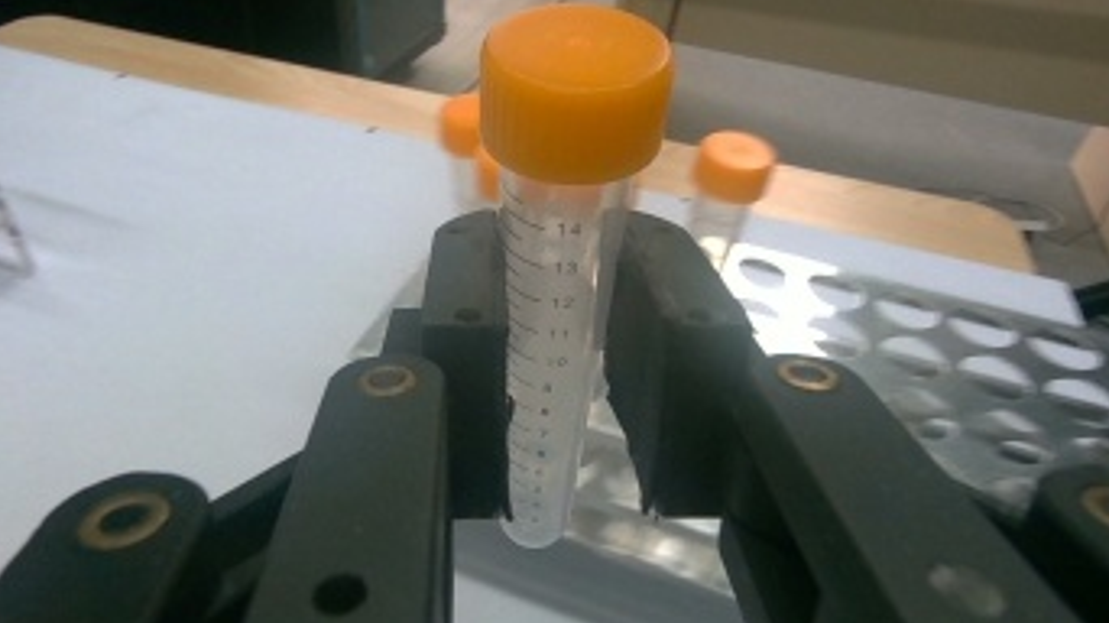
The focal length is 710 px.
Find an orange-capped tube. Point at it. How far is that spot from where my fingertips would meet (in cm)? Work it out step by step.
Where the fingertips would meet: pixel (560, 320), depth ~ 11.2 cm
Orange-capped tube: pixel (737, 157), depth ~ 19.0 cm
Forward = object depth - fingertip depth = 19.0 - 11.2 = 7.8 cm
Right of the fingertips ~ 5.4 cm
Down from the fingertips ~ -3.9 cm
Total distance = sqrt(forward**2 + right**2 + down**2) = sqrt(7.8**2 + 5.4**2 + (-3.9)**2) = 10.3 cm
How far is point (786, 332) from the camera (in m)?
0.222
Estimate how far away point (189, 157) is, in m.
0.420
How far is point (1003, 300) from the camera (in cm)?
35.6
